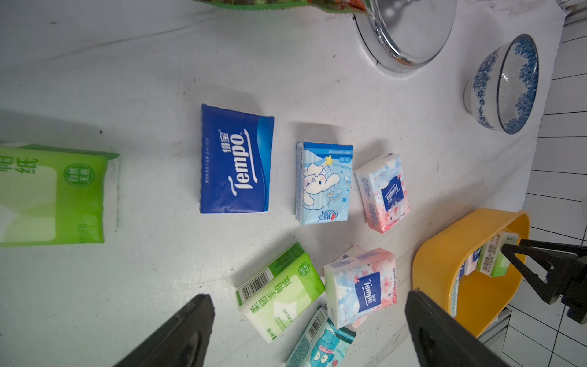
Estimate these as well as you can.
<question>Reading the scene left to right like a line of text, which comes first, the dark blue packet at pixel (237, 134) or the green packet at pixel (58, 185)?</question>
<answer>The green packet</answer>
<question>If a tracker's offset is estimated x minus true x (rightward positive), and it put the estimate on the green packet at pixel (58, 185) when the truth was the dark blue packet at pixel (237, 134), is the offset positive or negative?</question>
<answer>Negative</answer>
<question>Sharing only one half of the picture, left or right, which half would mostly show the blue-white bowl at pixel (512, 92)?</question>
<answer>Right</answer>
<question>If you faced the camera, which of your ears, right or left, would be nearer to the blue-white bowl at pixel (512, 92)?</question>
<answer>Left</answer>
